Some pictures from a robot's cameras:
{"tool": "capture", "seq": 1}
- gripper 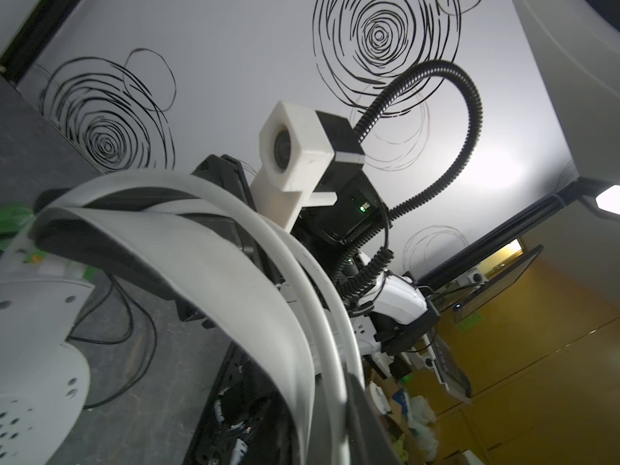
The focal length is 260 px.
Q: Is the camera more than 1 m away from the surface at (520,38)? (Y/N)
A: N
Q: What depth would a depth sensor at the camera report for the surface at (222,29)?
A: Roughly 0.579 m from the viewpoint.
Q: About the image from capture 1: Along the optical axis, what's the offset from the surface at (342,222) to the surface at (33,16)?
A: Around 0.323 m, I think.
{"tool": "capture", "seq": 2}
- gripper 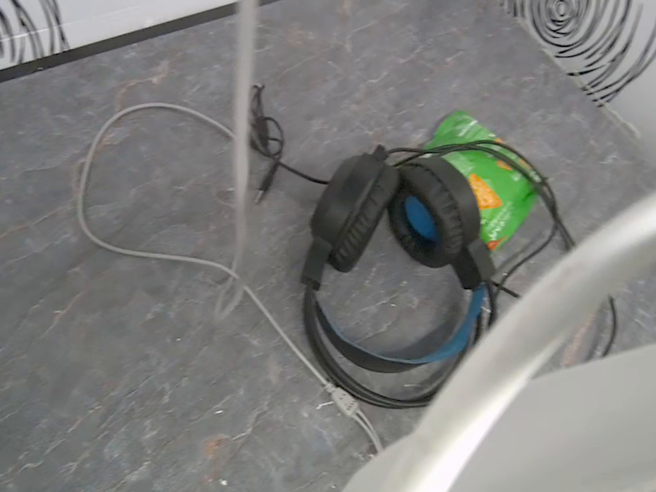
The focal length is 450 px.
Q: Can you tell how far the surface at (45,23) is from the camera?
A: 0.537 m from the camera.
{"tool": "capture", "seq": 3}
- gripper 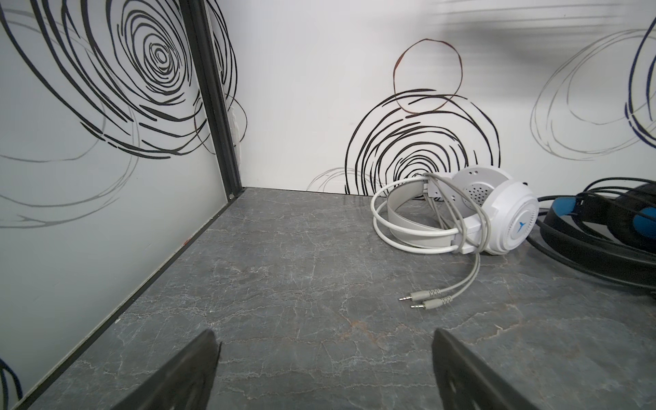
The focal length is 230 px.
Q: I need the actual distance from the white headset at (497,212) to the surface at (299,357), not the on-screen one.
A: It comes to 0.282 m.
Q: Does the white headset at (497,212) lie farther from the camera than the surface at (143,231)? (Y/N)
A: N
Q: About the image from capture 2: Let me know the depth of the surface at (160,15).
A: Estimated at 0.597 m.
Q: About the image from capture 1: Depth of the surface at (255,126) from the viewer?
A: Its depth is about 0.640 m.
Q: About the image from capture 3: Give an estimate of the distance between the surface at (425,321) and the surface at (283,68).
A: Estimated: 0.472 m.
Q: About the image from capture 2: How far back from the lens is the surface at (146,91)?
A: 0.525 m, roughly.
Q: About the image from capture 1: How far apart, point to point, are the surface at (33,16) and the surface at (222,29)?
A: About 0.369 m apart.
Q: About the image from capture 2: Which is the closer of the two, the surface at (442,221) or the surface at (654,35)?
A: The surface at (442,221), it seems.
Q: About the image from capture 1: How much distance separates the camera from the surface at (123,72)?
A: The depth is 0.611 m.
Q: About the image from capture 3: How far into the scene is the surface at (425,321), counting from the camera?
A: Around 0.248 m.
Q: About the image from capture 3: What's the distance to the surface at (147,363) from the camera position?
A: About 0.215 m.
